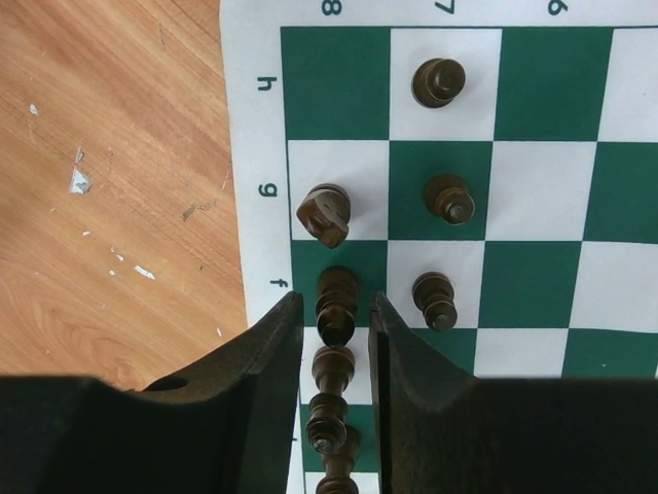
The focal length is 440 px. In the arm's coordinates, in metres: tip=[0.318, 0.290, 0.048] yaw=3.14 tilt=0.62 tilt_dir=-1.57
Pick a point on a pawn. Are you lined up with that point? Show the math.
Pawn: at (432, 287)
Where the gripper would land if lowered vertically: (336, 292)
Gap right in the picture ≈ 0.036 m
Gap up in the picture ≈ -0.002 m
Picture right, in the arm's axes = (cos(yaw), sin(yaw)) = (cos(3.14), sin(3.14)) = (-1.000, 0.002)
Picture up, in the arm's axes = (-sin(yaw), cos(yaw)) = (-0.002, -1.000)
Move = gap right × picture right + gap up × picture up = 0.036 × (-1.000, 0.002) + (-0.002) × (-0.002, -1.000) = (-0.036, 0.002) m
Target = tip + move = (0.318, 0.290) + (-0.036, 0.002) = (0.282, 0.292) m
Length of the move = √((-0.036)² + 0.002²) = 0.036 m
Lined up (within 0.02 m)? 0.036 ≥ 0.02, so no
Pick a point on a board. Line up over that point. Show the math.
Board: at (613, 133)
Where the gripper would land if lowered vertically: (336, 292)
Gap right in the picture ≈ 0.098 m
Gap up in the picture ≈ 0.055 m
Picture right, in the arm's axes = (cos(yaw), sin(yaw)) = (cos(3.14), sin(3.14)) = (-1.000, 0.002)
Picture up, in the arm's axes = (-sin(yaw), cos(yaw)) = (-0.002, -1.000)
Move = gap right × picture right + gap up × picture up = 0.098 × (-1.000, 0.002) + 0.055 × (-0.002, -1.000) = (-0.098, -0.055) m
Target = tip + move = (0.318, 0.290) + (-0.098, -0.055) = (0.220, 0.235) m
Length of the move = √((-0.098)² + (-0.055)²) = 0.112 m
Lined up to begin with (within 0.02 m)? 0.112 ≥ 0.02, so no
